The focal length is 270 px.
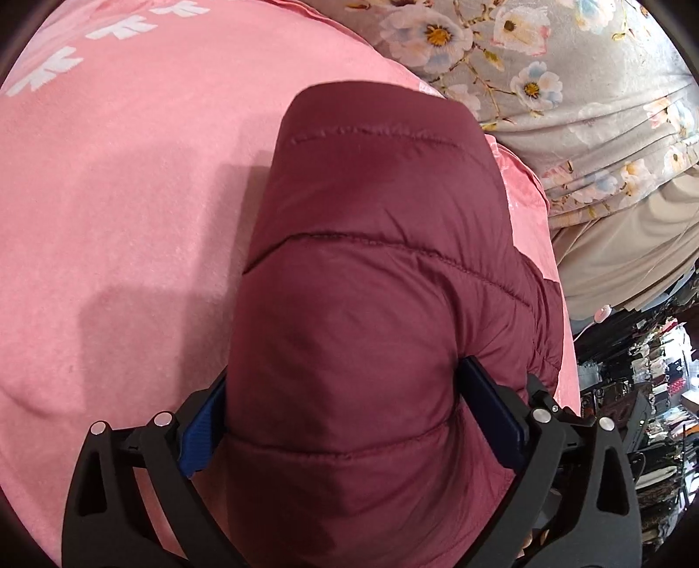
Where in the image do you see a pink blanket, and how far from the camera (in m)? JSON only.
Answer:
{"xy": [130, 183], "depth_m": 0.117}

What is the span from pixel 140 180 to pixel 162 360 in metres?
0.111

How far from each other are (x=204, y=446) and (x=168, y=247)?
0.106 m

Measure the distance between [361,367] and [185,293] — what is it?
0.103 metres

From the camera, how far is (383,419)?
74mm

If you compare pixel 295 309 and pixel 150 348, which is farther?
pixel 150 348

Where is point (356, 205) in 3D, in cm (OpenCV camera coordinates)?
(0.2, -2.6, 8.6)

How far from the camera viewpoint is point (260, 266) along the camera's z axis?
0.091 m

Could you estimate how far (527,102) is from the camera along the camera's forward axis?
49.9 cm

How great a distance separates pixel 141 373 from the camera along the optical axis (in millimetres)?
96

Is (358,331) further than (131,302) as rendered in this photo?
No

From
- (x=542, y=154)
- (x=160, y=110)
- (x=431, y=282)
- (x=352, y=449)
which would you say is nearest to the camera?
(x=352, y=449)

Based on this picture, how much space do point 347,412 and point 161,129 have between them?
8.72 inches

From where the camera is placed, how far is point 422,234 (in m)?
0.090

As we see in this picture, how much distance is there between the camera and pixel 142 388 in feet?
0.307

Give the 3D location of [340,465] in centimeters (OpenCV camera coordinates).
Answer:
(-0.2, 5.3, 6.6)

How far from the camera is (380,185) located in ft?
0.294

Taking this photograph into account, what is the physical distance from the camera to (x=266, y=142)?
0.194 metres

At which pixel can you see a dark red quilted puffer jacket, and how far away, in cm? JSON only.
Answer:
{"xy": [376, 279], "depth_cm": 8.2}
